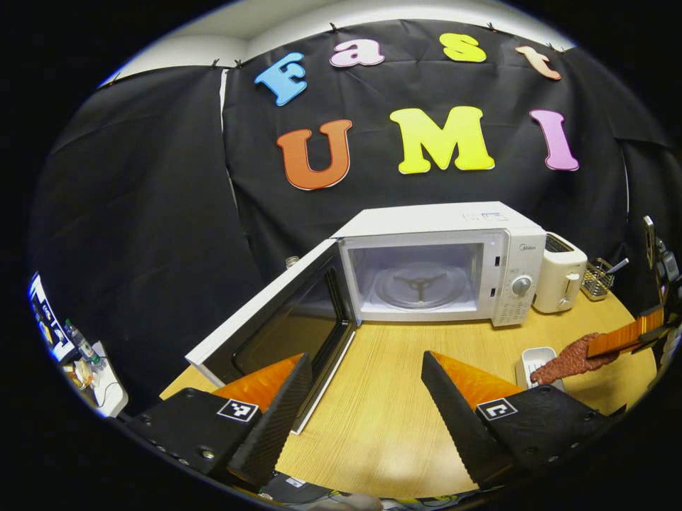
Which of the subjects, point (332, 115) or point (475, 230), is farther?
point (332, 115)

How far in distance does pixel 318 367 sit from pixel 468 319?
13.34 inches

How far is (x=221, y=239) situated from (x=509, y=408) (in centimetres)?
99.9

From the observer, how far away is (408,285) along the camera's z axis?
549 millimetres

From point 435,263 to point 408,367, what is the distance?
35.0cm

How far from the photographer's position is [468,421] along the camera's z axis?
0.06 meters

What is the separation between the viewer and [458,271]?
1.769 ft

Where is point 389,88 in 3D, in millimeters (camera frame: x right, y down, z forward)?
(148, -703, 604)

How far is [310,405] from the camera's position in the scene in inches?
12.01

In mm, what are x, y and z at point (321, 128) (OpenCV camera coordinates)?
(-90, -539, 731)

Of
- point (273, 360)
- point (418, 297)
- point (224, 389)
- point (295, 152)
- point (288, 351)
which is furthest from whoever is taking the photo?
point (295, 152)

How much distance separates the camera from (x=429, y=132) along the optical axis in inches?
25.14

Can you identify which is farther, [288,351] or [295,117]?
[295,117]

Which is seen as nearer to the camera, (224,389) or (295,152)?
(224,389)

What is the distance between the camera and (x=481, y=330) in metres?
0.39

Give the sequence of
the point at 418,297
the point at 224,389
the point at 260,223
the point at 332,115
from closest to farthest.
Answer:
1. the point at 224,389
2. the point at 418,297
3. the point at 332,115
4. the point at 260,223

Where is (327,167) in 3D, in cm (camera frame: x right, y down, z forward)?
(-5.9, -36.9, 77.9)

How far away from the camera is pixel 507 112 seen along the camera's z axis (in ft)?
1.61

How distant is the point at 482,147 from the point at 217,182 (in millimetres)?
1032

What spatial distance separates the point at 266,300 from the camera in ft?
0.84

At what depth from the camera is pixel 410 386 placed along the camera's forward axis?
0.31 m

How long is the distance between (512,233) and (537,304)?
0.844 ft

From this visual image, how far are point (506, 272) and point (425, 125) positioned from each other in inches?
25.25
